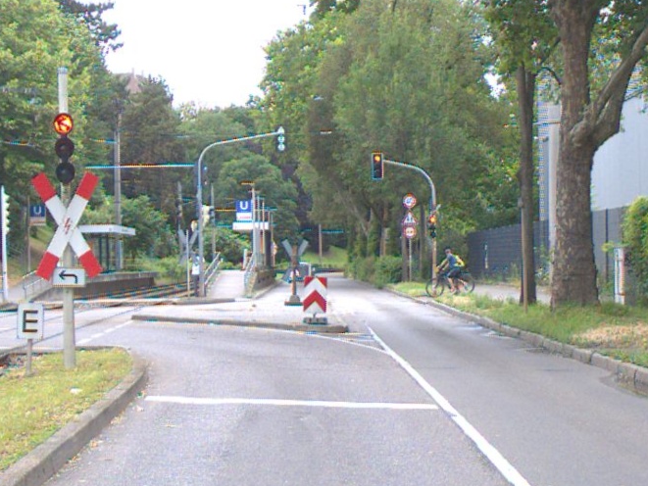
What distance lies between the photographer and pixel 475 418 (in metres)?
15.0

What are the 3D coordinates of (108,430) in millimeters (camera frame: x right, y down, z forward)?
(-1791, 1492, 13170)

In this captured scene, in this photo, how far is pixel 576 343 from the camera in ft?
89.0

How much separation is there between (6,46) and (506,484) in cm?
6249

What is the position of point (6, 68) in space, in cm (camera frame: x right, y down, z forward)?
(-1396, -734, 6973)

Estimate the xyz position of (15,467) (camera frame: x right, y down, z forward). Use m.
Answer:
(-1.94, 1.35, 9.99)

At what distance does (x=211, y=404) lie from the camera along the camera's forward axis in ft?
52.5

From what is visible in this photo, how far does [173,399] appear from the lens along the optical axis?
53.4 feet

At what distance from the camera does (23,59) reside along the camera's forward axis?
69.9 metres

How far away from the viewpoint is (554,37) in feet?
117

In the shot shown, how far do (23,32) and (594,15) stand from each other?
44555 mm

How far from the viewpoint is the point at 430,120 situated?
79280mm

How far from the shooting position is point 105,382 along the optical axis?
16595 mm

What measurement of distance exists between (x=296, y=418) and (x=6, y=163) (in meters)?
57.1

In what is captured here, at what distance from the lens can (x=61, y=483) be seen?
33.2 feet
